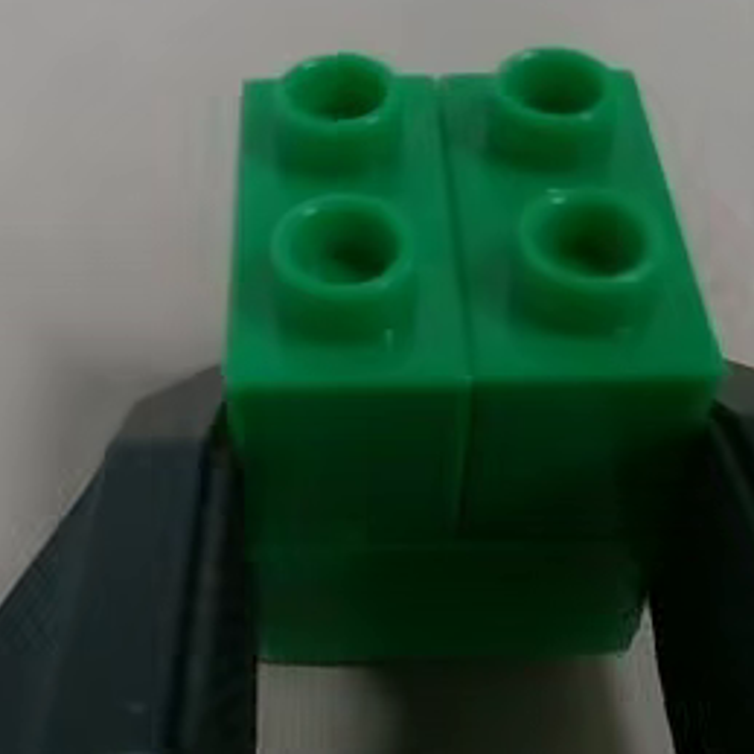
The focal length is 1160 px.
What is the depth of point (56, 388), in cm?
11.5
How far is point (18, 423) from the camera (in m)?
0.11
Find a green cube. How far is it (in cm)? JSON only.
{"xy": [461, 362], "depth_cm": 7.4}
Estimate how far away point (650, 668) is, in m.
0.09
